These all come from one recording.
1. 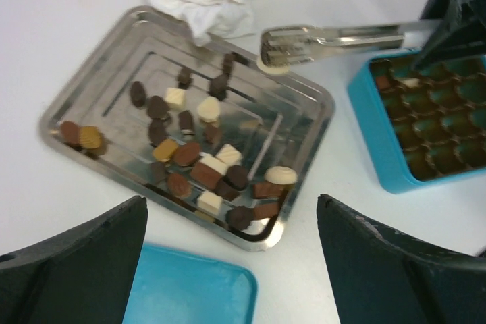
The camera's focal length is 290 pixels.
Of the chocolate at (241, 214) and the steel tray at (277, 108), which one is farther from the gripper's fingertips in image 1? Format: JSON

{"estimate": "steel tray"}

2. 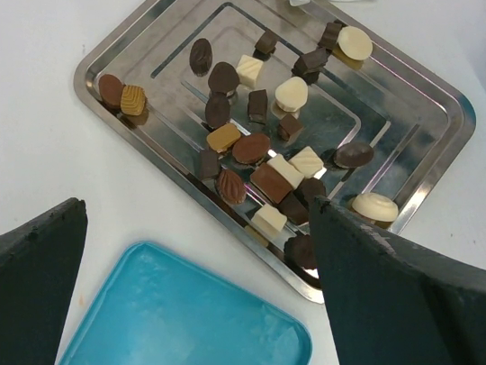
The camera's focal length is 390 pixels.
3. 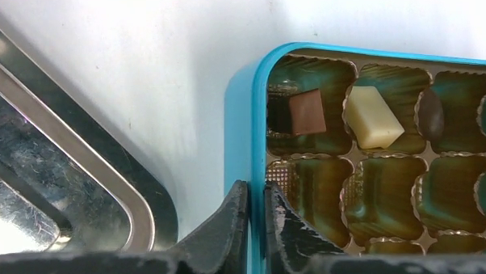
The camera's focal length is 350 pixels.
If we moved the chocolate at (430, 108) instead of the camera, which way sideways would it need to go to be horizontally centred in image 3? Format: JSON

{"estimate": "left"}

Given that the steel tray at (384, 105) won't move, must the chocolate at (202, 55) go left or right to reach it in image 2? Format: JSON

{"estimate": "right"}

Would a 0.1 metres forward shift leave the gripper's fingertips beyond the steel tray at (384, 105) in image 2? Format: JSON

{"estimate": false}

